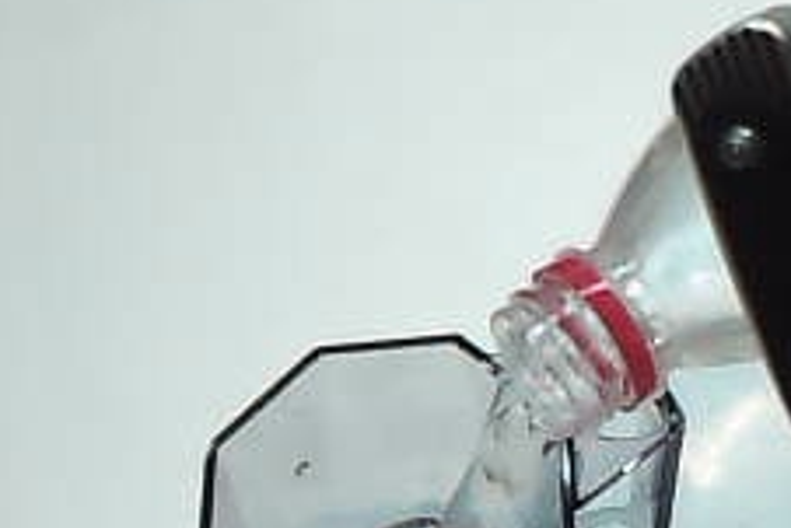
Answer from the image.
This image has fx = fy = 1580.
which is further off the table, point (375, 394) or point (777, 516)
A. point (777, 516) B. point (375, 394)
B
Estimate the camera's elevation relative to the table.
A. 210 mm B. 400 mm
B
